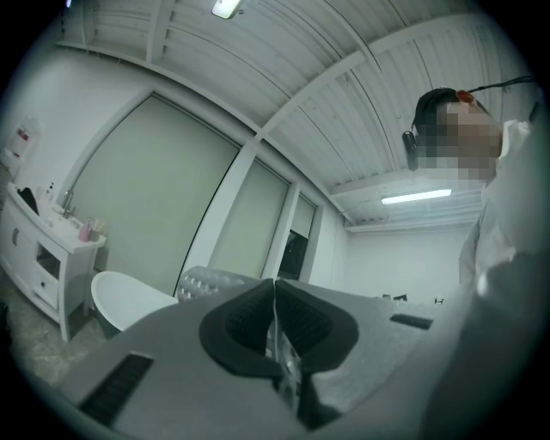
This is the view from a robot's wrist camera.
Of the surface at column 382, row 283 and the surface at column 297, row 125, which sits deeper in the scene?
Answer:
surface at column 382, row 283
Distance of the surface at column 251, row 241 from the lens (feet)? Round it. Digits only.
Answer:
5
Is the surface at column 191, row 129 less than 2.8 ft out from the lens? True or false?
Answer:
false
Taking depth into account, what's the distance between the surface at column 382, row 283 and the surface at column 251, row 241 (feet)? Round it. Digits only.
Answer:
9
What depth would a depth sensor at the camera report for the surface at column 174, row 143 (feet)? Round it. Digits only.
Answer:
4
